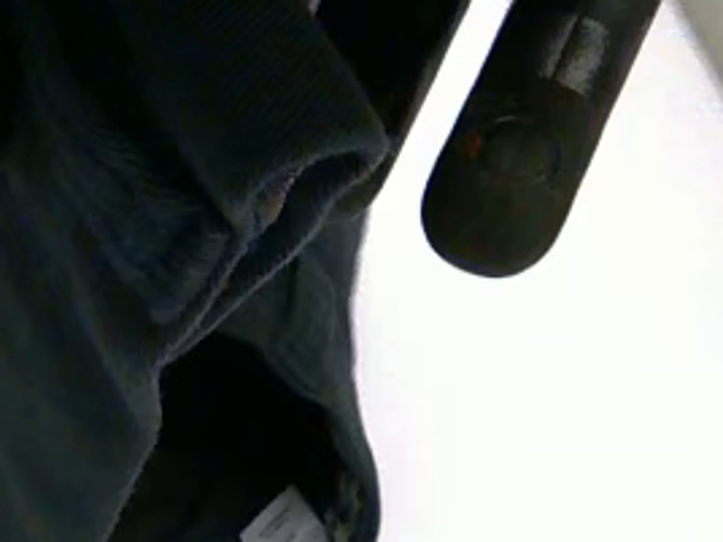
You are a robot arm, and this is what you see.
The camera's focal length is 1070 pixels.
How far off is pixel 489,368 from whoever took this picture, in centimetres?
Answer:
roughly 42.2 centimetres
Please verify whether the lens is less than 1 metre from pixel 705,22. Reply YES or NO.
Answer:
YES
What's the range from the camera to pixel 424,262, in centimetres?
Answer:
roughly 42.0 centimetres
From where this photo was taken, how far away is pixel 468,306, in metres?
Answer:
roughly 0.427 metres
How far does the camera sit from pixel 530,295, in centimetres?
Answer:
roughly 45.9 centimetres
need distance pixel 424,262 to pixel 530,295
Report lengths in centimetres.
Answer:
roughly 6.1 centimetres
